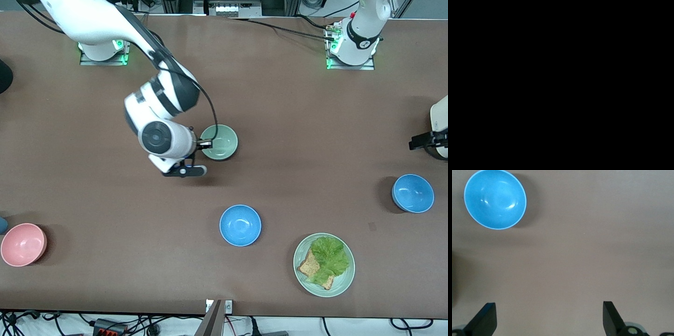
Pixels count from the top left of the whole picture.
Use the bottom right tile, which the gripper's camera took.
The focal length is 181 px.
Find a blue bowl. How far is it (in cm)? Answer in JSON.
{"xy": [495, 199], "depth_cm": 43.6}
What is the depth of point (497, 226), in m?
0.420
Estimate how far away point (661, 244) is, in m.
0.508
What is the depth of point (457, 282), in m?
0.510
